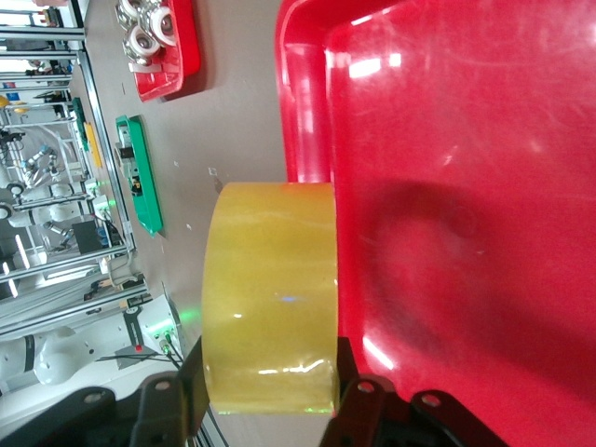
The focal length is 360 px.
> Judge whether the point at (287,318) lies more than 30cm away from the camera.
No
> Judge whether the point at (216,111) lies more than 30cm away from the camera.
Yes
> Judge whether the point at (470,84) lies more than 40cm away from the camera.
No
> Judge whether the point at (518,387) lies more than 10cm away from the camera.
Yes
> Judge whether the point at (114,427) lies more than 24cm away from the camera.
No
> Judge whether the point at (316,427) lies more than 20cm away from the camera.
Yes
